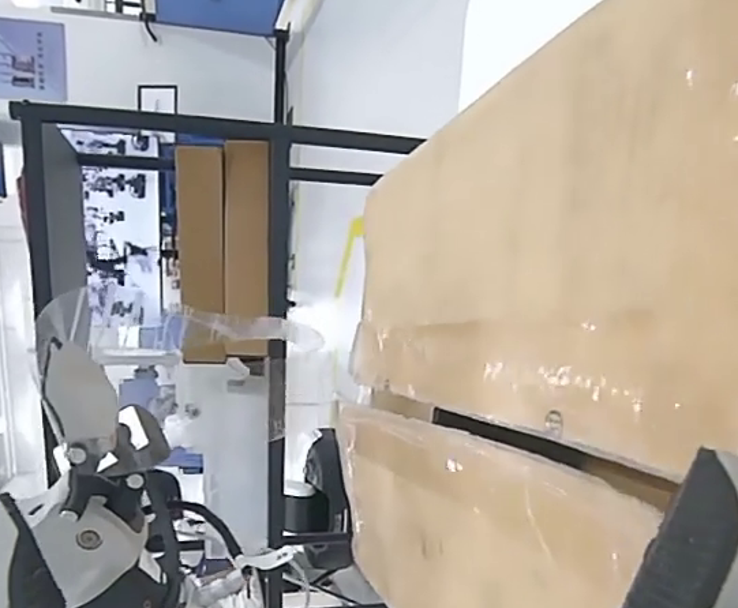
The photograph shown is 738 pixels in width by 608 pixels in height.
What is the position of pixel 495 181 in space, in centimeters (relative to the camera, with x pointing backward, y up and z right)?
(-24.7, 4.2, 4.5)

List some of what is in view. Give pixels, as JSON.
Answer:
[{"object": "curled tape", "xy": [161, 326]}]

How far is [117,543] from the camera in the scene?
1.030ft

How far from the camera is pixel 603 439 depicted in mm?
172

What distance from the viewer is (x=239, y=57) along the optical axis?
353.5cm

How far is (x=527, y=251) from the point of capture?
221mm

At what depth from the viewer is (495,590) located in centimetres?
22.8

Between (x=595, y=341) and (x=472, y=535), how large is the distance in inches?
4.16

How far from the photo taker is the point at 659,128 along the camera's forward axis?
0.162 metres

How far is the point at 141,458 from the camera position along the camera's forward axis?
1.099ft

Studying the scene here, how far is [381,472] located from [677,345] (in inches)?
8.99

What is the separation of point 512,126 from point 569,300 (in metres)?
0.074

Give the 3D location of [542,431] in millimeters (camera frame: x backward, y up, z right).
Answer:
(-204, -41, 54)

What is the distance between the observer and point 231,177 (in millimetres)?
951
